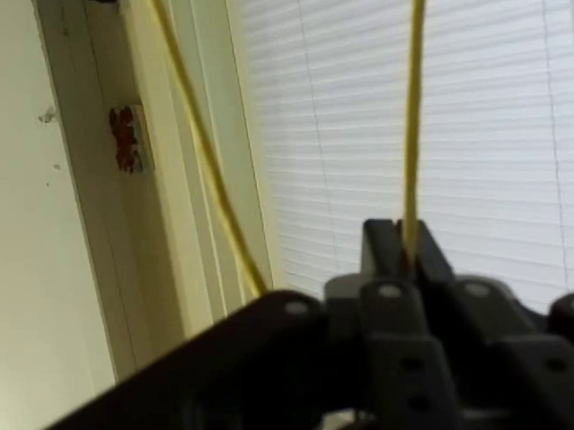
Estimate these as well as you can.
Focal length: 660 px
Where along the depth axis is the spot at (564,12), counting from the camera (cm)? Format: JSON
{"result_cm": 58.8}
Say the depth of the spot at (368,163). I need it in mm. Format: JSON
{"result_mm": 870}
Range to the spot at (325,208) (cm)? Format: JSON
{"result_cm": 98.3}
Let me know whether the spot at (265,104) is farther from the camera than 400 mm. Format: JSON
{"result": true}
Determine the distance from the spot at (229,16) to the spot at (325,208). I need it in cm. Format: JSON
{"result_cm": 36.6}
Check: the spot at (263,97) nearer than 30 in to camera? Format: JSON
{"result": false}
